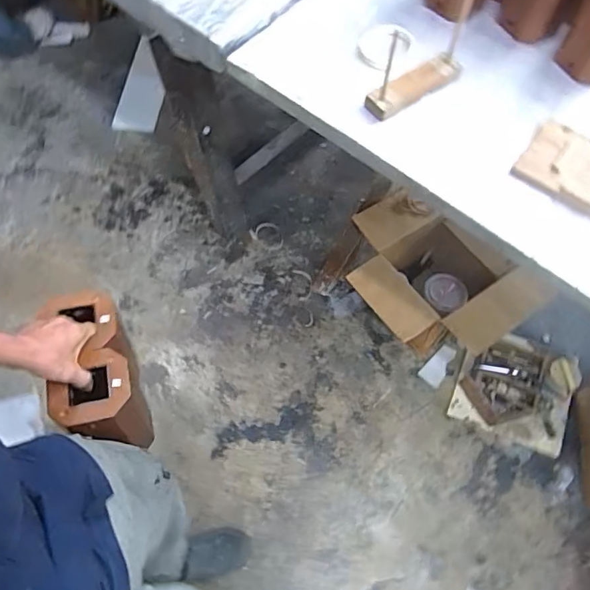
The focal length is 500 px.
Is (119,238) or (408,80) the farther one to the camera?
(119,238)

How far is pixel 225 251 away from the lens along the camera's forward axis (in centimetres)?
157.3

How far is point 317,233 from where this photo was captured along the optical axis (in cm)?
166.0

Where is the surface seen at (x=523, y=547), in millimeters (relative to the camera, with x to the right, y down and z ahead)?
(562, 621, 1165)

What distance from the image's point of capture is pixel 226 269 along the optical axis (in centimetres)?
154.2

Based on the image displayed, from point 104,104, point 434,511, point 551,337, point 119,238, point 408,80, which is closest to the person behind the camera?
point 408,80

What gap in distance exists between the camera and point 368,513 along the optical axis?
1197mm

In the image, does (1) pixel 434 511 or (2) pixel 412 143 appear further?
(1) pixel 434 511

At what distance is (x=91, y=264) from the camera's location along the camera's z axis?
60.56 inches

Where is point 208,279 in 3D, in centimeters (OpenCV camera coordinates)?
(-26.3, -4.5, 151.9)

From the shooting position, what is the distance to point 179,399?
1340 mm

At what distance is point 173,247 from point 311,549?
972 millimetres

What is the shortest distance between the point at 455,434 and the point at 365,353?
0.326m

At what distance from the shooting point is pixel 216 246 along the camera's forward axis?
158.4cm

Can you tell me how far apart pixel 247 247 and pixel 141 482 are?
1.043 m

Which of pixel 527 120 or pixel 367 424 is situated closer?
pixel 527 120

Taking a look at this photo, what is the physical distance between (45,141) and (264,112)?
2.640ft

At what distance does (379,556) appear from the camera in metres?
1.150

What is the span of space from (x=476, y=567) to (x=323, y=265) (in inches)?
36.03

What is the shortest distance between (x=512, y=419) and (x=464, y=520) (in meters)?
0.295

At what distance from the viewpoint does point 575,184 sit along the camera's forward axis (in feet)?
2.389

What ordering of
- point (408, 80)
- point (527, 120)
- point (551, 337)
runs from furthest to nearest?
1. point (551, 337)
2. point (527, 120)
3. point (408, 80)

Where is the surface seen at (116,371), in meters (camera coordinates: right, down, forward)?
(-0.230, 0.101, 0.643)
